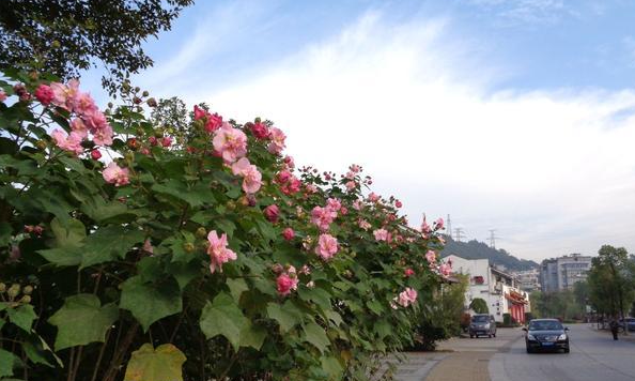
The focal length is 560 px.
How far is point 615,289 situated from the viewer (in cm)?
4258

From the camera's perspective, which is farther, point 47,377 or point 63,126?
point 47,377

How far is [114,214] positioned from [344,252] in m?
2.04

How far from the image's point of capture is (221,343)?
9.76 feet

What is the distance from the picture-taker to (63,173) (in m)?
1.76

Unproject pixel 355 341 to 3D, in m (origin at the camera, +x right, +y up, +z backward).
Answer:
(0.26, -1.02, -3.80)

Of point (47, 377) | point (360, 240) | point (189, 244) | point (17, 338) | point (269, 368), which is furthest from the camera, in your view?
point (360, 240)

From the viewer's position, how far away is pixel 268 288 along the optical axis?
2.01 m

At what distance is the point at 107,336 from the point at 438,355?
2237 centimetres

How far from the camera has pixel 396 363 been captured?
5628mm

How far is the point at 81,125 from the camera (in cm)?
189

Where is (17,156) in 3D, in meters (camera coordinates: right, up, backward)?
(-0.97, 0.11, -1.83)

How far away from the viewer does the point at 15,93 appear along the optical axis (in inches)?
74.8

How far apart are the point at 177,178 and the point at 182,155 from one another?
0.33 metres

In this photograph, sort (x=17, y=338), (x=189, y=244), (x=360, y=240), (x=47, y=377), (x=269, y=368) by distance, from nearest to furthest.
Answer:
(x=189, y=244) → (x=17, y=338) → (x=47, y=377) → (x=269, y=368) → (x=360, y=240)

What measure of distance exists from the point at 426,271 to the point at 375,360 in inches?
36.1

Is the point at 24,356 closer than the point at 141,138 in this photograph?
Yes

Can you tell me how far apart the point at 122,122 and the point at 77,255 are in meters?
0.93

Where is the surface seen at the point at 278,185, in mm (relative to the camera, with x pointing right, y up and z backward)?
(-196, 24, -2840)

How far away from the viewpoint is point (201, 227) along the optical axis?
5.68 ft

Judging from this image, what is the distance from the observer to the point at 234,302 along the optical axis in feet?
5.74

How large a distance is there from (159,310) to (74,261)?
308 mm

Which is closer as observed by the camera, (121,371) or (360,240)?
(121,371)
